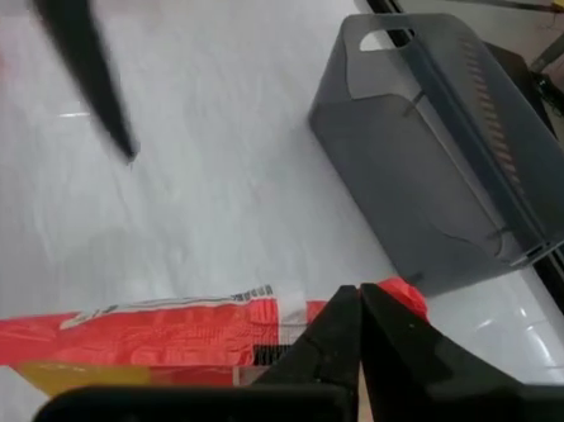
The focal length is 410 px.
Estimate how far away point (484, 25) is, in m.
2.40
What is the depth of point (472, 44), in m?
0.33
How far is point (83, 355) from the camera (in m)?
0.11
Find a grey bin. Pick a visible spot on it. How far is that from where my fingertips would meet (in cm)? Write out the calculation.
Where the fingertips would meet: pixel (355, 299), depth: about 10.9 cm
Grey bin: pixel (465, 152), depth: about 37.9 cm
Ahead = object depth - fingertip depth = 37.9 - 10.9 = 27.0 cm
Right of the fingertips: about 12.9 cm
Down from the fingertips: about -8.9 cm
Straight-line distance = sqrt(ahead^2 + right^2 + down^2) = sqrt(27.0^2 + 12.9^2 + (-8.9)^2) = 31.2 cm
